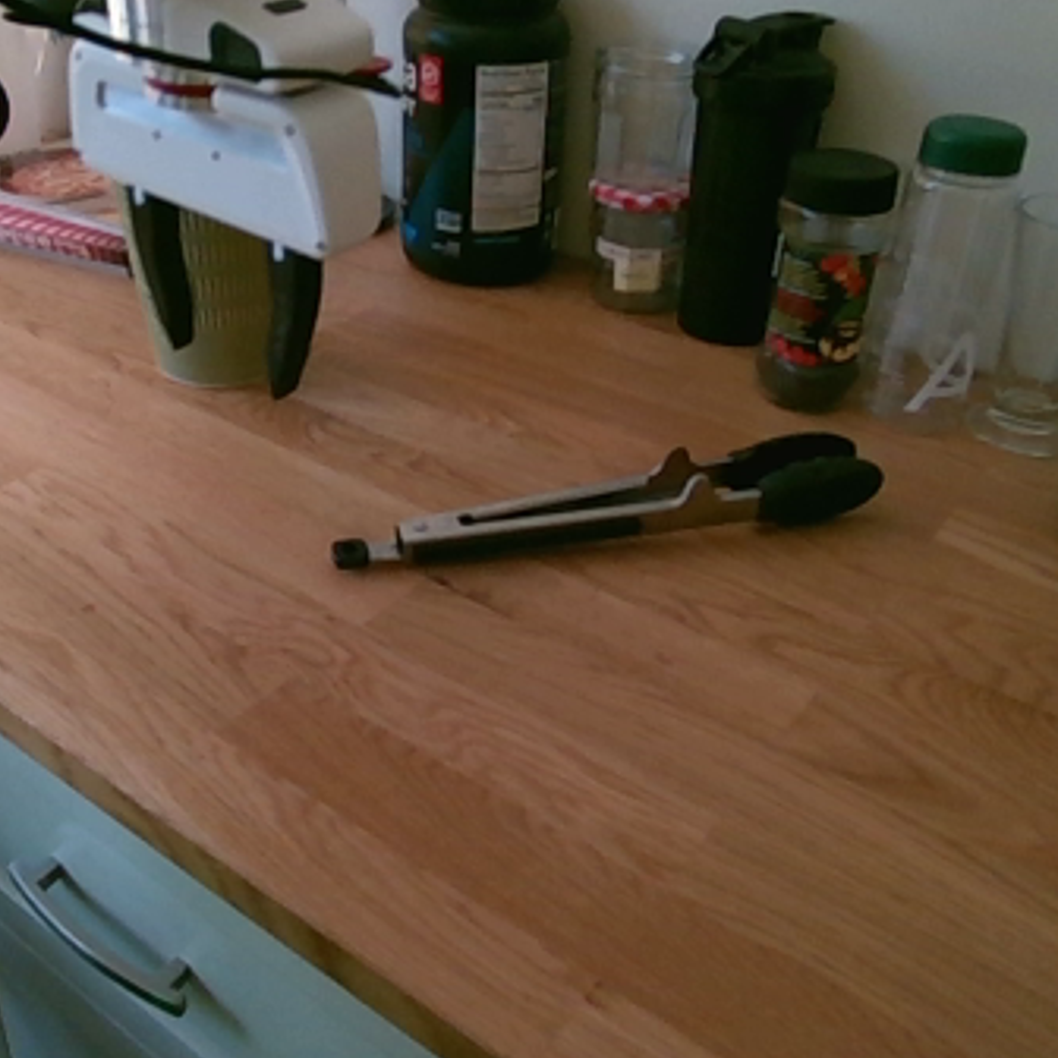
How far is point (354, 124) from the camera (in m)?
0.560
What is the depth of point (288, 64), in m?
0.531
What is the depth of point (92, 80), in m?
0.657
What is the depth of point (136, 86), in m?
0.635
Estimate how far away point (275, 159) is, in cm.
57.4
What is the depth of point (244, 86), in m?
0.555
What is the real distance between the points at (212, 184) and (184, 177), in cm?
2.4
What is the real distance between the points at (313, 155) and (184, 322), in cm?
18.9
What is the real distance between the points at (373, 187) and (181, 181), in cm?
11.6
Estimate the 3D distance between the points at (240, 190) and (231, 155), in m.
0.017
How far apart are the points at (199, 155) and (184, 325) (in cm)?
12.2
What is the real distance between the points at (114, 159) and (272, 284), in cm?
12.6
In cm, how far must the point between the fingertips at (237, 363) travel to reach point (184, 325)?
4.2
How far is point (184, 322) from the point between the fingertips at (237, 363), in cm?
4.3
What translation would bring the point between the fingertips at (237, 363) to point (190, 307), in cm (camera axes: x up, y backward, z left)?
3.4, -1.2, 2.9
